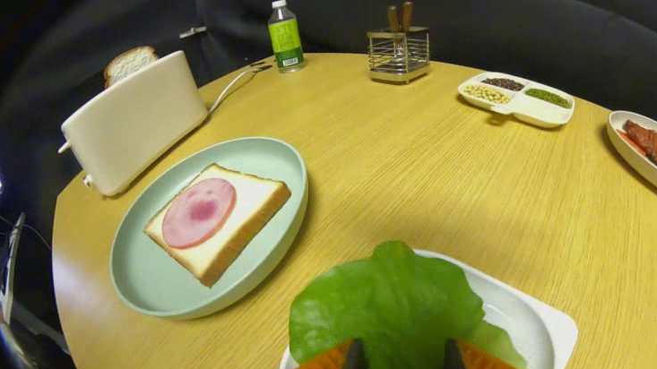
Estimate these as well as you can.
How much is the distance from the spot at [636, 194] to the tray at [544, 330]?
21.8 centimeters
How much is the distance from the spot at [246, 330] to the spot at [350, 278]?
8.7 centimeters
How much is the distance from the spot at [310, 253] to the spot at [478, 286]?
11.9 centimeters
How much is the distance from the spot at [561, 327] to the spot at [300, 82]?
57.9 centimeters
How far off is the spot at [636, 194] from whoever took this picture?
17.0 centimeters
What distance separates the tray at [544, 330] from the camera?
10.4 centimeters
